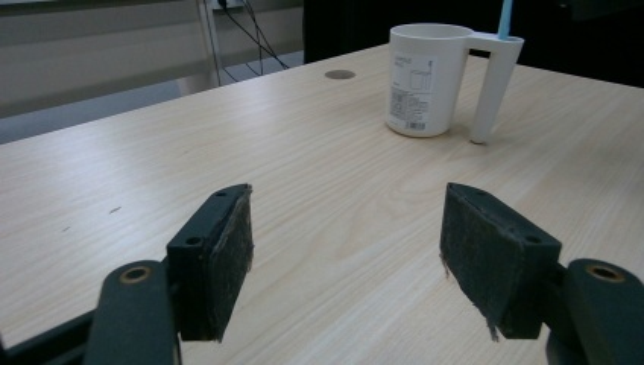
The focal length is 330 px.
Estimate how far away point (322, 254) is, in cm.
21.1
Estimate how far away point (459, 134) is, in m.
0.34
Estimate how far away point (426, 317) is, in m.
0.17
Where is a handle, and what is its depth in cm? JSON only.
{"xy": [503, 49], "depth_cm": 26.9}
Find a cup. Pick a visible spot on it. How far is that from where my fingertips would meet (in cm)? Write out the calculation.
Where the fingertips would meet: pixel (349, 204), depth ≈ 11.4 cm
Cup: pixel (430, 47), depth ≈ 28.2 cm
Ahead = object depth - fingertip depth = 28.2 - 11.4 = 16.8 cm
Right of the fingertips ≈ 8.4 cm
Down from the fingertips ≈ -12.3 cm
Total distance = √(ahead² + right² + down²) = √(16.8² + 8.4² + (-12.3)²) = 22.5 cm
